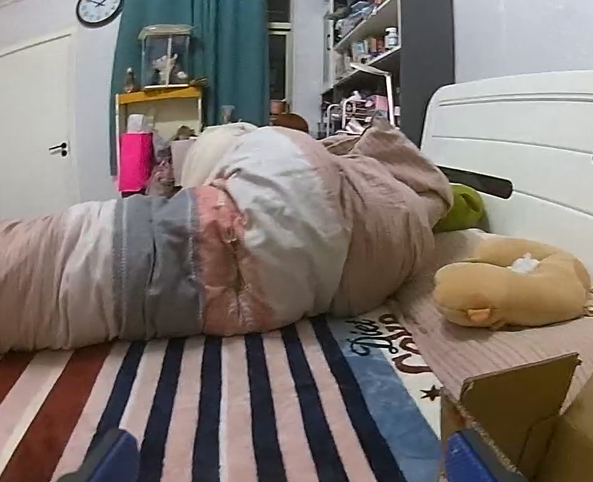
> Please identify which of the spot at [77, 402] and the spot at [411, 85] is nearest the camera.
the spot at [77, 402]
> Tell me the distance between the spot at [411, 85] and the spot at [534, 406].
148.0cm
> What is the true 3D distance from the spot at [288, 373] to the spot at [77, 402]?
32.7cm
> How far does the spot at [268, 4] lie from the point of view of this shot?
276.9cm
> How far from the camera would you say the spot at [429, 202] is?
75.2cm
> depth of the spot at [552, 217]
81.2cm
